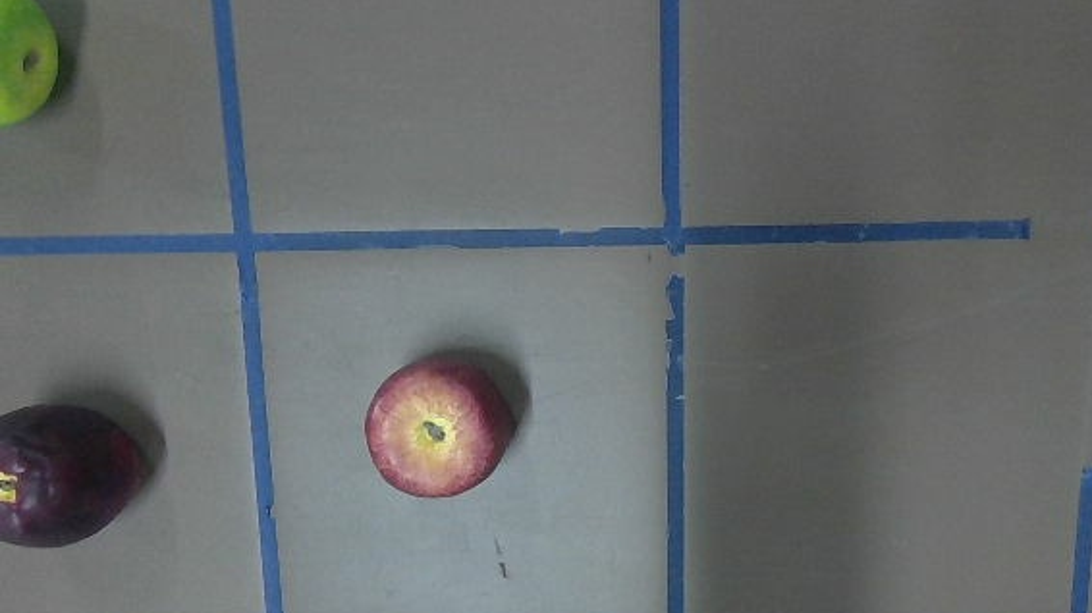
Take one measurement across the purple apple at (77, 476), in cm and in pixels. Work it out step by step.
Actual span ~ 7.0 cm
Edge pixels: (77, 405), (77, 540)
Span in the image = 540 - 405 = 135 px
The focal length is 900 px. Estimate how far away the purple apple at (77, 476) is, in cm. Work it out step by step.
Distance = focal length * actual span / span in the image = 900 * 7.0 / 135 = 46.7 cm
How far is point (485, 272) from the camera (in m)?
0.477
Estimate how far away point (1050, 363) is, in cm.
49.5
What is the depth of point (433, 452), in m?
0.447
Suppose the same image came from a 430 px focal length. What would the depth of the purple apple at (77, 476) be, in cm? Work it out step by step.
Distance = focal length * actual span / span in the image = 430 * 7.0 / 135 = 22.3 cm
